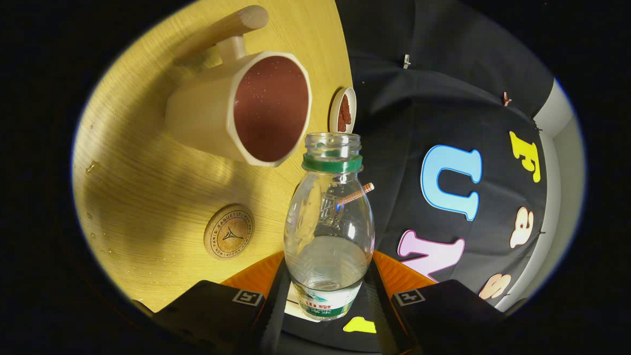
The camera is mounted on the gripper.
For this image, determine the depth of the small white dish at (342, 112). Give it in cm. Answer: approx. 48.3 cm
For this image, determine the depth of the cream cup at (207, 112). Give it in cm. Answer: approx. 7.2 cm
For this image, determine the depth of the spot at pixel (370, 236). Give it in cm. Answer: approx. 9.9 cm
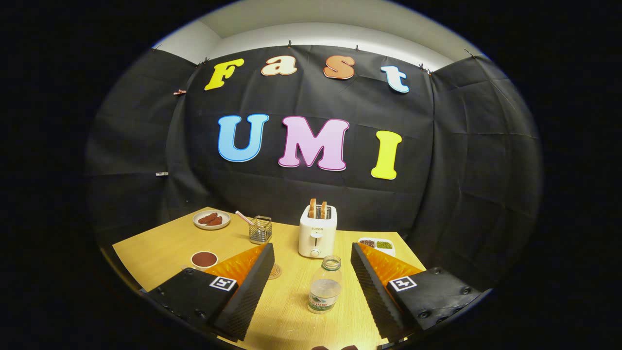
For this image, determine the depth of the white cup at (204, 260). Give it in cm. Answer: approx. 29.8 cm
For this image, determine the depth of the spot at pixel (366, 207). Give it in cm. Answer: approx. 83.9 cm
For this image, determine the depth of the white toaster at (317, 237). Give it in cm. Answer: approx. 47.0 cm
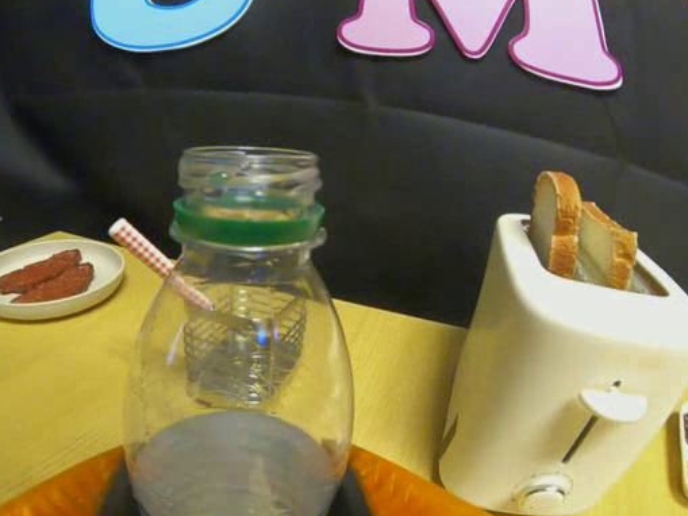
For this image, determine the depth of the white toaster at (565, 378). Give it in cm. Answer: approx. 18.3 cm
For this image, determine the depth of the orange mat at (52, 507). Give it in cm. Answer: approx. 7.9 cm
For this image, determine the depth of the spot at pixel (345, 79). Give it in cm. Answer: approx. 50.0 cm
